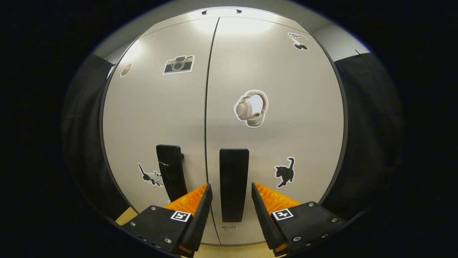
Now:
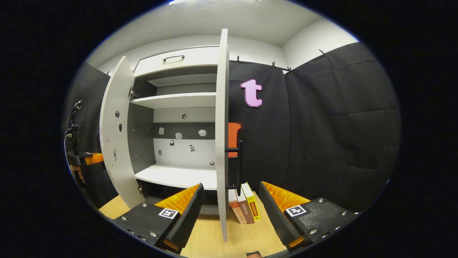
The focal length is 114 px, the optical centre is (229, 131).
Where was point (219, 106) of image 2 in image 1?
moved
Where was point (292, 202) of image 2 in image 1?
on the gripper
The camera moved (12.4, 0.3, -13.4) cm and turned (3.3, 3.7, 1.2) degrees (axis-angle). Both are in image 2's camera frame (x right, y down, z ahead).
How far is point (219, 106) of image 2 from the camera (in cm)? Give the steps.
Same point in image 1: it moved, so can't triangulate
Depth ≈ 9.2 cm
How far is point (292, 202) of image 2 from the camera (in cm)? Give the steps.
Same point in image 1: it moves with the camera, so can't triangulate
Depth ≈ 7.6 cm
